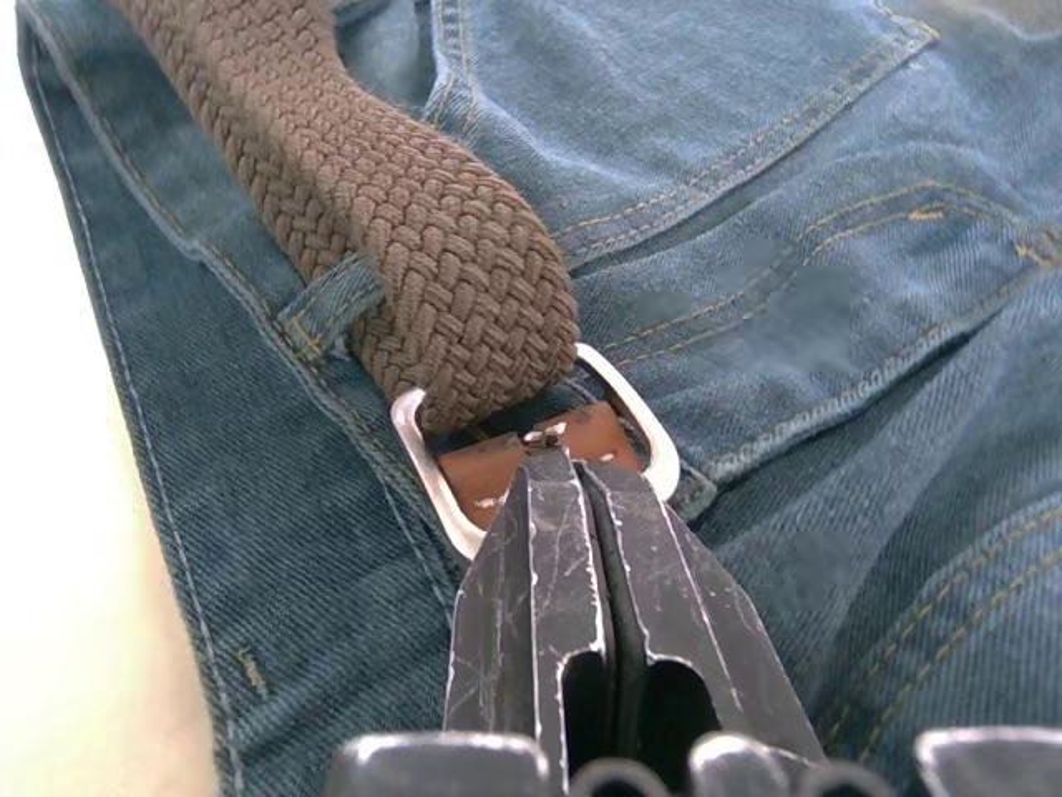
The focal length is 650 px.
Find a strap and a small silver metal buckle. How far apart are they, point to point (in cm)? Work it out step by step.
Strap: at (344, 175), depth ≈ 12.2 cm
Small silver metal buckle: at (636, 410), depth ≈ 11.1 cm
Difference across the image ≈ 6.9 cm
Depth difference = 12.2 − 11.1 = 1.1 cm
Total distance = √(difference across the image² + depth difference²) = √(6.9² + 1.1²) = 7.0 cm
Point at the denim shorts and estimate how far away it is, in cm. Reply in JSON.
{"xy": [798, 200], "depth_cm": 16.0}
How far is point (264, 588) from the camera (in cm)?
10.7
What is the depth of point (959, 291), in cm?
14.3
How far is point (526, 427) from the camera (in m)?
0.12
